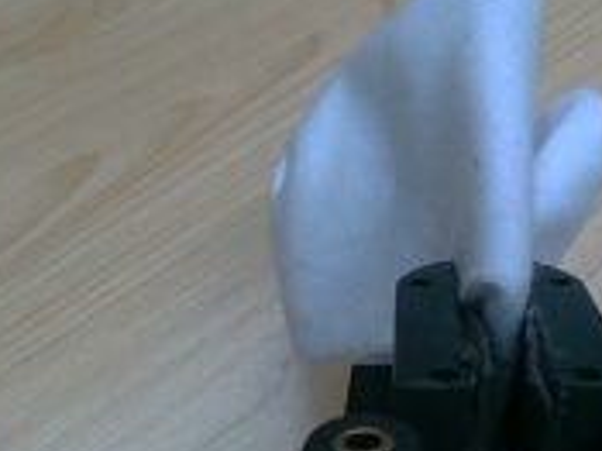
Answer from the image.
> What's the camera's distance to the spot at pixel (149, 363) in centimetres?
Around 19.2cm.
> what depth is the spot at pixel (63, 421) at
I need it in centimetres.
Around 18.4cm.
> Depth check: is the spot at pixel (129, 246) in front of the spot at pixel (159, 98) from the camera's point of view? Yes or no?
Yes.
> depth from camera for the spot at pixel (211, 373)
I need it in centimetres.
Around 18.9cm.
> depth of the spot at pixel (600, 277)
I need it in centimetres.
Around 19.8cm.
